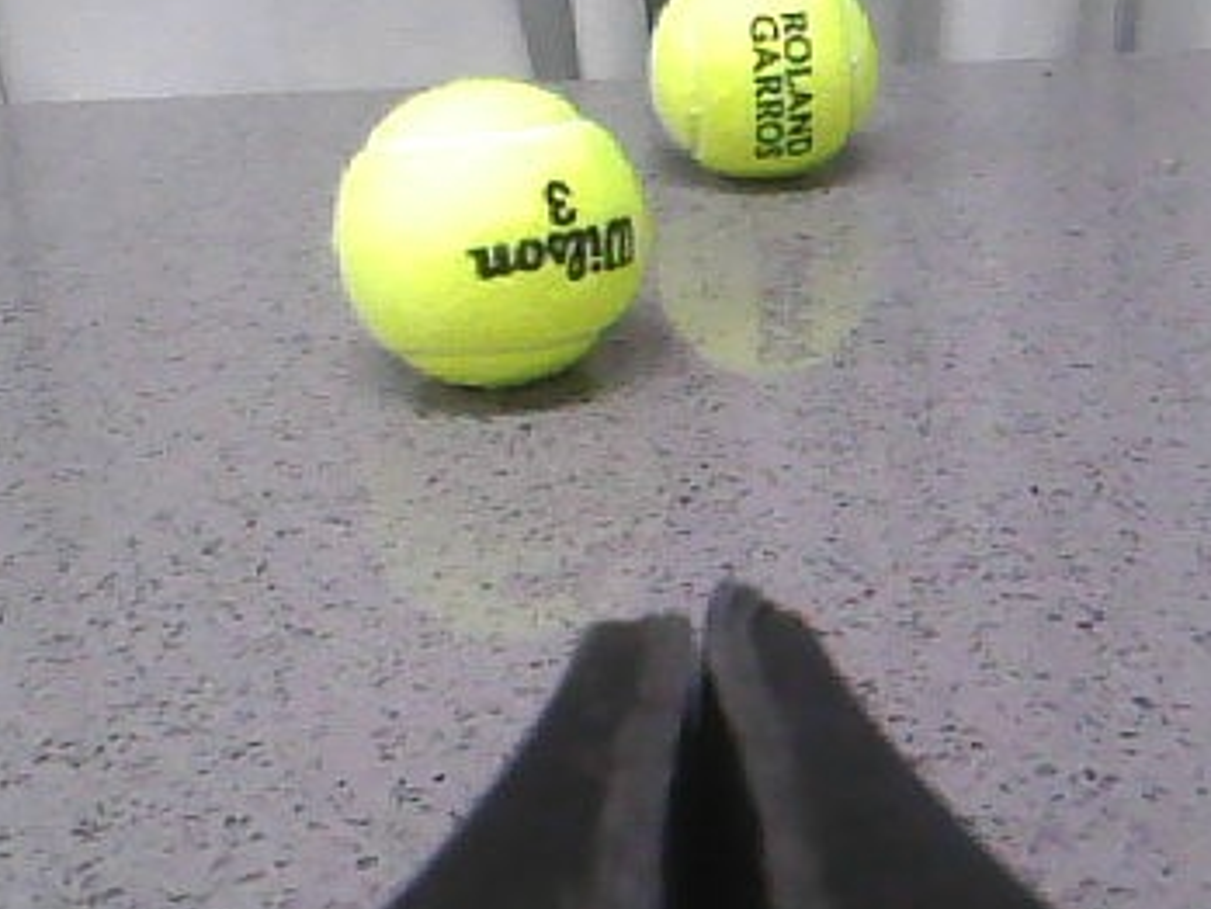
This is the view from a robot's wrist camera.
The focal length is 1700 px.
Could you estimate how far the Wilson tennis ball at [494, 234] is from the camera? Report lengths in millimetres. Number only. 346
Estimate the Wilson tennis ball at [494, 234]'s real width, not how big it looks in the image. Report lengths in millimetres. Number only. 64
